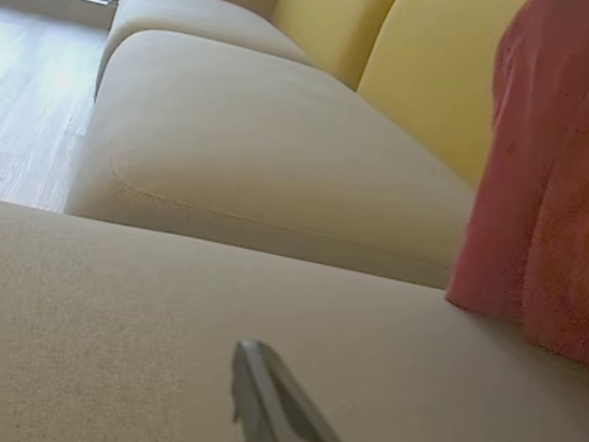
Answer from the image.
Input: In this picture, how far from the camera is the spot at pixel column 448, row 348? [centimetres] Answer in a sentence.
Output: From where the picture was taken, the spot at pixel column 448, row 348 is about 46.5 centimetres away.
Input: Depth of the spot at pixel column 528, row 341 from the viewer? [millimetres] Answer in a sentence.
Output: The distance from the camera to the spot at pixel column 528, row 341 is 518 millimetres.
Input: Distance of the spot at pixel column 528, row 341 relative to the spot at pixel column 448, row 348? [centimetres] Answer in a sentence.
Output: From the spot at pixel column 448, row 348 to the spot at pixel column 528, row 341 it is 8.2 centimetres.
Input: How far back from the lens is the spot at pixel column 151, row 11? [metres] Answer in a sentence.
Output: The spot at pixel column 151, row 11 has a depth from the camera of 2.024 metres.
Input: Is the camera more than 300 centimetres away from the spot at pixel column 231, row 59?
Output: no
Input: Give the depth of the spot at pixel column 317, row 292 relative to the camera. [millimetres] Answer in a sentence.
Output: The spot at pixel column 317, row 292 is at a depth of 487 millimetres.
